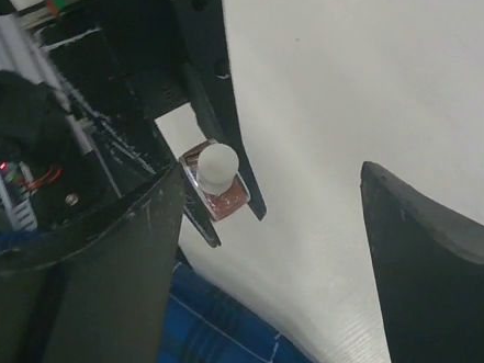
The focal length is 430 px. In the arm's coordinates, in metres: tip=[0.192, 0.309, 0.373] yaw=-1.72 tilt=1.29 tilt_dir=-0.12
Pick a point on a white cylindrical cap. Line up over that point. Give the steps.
White cylindrical cap: at (217, 161)
Spot straight below the gripper: (304, 266)
Offset right in the image ≈ -0.023 m
Offset up in the image ≈ 0.010 m
Image right, in the arm's axes = (cos(yaw), sin(yaw)) = (cos(-1.72), sin(-1.72)) = (-0.149, -0.989)
Image up, in the arm's axes = (-sin(yaw), cos(yaw)) = (0.989, -0.149)
Move = offset right · image right + offset up · image up = -0.023 · (-0.149, -0.989) + 0.010 · (0.989, -0.149) = (0.013, 0.021) m
Goal = tip + move = (0.192, 0.309) + (0.013, 0.021) = (0.205, 0.330) m
Length of the move = √(0.013² + 0.021²) = 0.025 m
Lined up before the move (within 0.02 m)? 0.025 ≥ 0.02, so no
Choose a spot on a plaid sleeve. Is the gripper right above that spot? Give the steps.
Plaid sleeve: at (215, 339)
Spot straight below the gripper: (304, 266)
Offset right in the image ≈ -0.086 m
Offset up in the image ≈ -0.072 m
Image right, in the arm's axes = (cos(yaw), sin(yaw)) = (cos(-1.72), sin(-1.72)) = (-0.149, -0.989)
Image up, in the arm's axes = (-sin(yaw), cos(yaw)) = (0.989, -0.149)
Move = offset right · image right + offset up · image up = -0.086 · (-0.149, -0.989) + (-0.072) · (0.989, -0.149) = (-0.058, 0.096) m
Goal = tip + move = (0.192, 0.309) + (-0.058, 0.096) = (0.134, 0.405) m
Length of the move = √((-0.058)² + 0.096²) = 0.112 m
Lined up (within 0.02 m)? 0.112 ≥ 0.02, so no
